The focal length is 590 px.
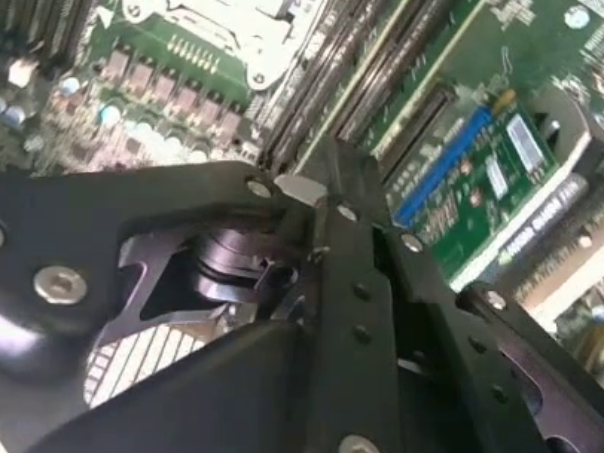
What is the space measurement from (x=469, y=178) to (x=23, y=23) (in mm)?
188

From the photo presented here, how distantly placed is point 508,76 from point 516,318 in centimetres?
14.0

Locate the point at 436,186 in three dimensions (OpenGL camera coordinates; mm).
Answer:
(57, 17, -248)

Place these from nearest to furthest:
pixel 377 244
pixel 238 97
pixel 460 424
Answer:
pixel 460 424 < pixel 377 244 < pixel 238 97

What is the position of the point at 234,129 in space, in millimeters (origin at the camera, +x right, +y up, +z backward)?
(-29, 41, -251)

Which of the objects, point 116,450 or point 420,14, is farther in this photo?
point 420,14

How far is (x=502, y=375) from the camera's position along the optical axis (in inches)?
3.71

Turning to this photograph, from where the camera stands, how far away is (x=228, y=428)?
7.1 centimetres

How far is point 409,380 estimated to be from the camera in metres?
0.10

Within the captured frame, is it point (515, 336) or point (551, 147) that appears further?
point (551, 147)

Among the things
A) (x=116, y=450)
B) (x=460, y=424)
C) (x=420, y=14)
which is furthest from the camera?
(x=420, y=14)

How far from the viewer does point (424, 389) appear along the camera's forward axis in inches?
3.71

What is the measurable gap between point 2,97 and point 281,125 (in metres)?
0.12

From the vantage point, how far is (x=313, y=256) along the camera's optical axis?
0.364 ft

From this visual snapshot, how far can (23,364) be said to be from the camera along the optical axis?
2.80 inches

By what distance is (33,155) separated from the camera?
0.27 m

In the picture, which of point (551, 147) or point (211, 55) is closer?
point (551, 147)

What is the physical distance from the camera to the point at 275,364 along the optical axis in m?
0.08

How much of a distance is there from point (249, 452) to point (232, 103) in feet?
0.64

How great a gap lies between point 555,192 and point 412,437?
123mm

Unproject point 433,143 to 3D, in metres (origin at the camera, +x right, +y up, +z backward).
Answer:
(0.056, 0.036, -0.250)

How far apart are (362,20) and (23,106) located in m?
0.15

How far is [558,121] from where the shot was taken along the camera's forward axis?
190 millimetres
